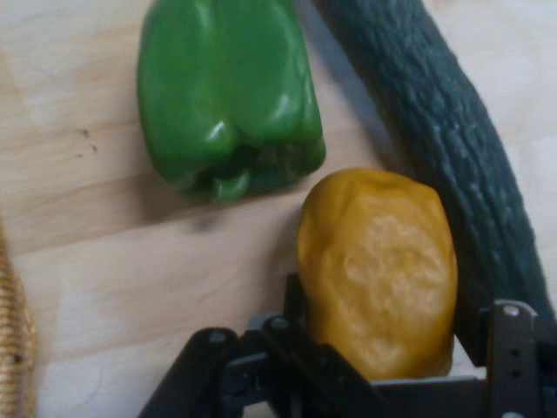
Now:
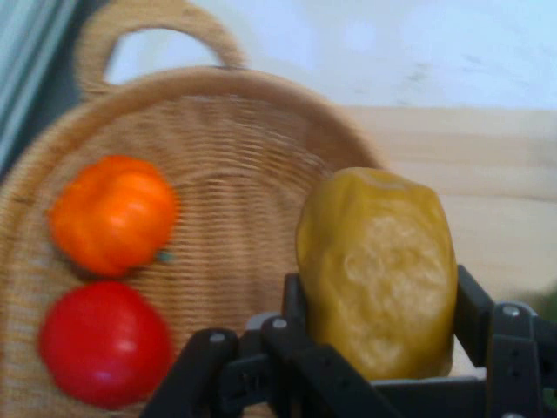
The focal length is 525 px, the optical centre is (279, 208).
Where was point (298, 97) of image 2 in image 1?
out of view
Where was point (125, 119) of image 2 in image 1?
out of view
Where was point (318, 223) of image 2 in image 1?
moved
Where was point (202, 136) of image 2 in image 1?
out of view
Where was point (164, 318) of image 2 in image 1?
out of view
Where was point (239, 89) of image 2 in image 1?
out of view
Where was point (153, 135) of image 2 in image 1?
out of view
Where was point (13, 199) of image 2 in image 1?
out of view
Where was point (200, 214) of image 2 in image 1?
out of view
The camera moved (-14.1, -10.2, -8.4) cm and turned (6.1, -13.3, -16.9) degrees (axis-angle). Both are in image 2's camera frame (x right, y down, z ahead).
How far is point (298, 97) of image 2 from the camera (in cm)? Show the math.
In image 1: out of view, so can't triangulate
Estimated depth ≈ 33.1 cm
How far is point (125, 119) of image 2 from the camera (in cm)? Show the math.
In image 1: out of view, so can't triangulate
Estimated depth ≈ 34.9 cm
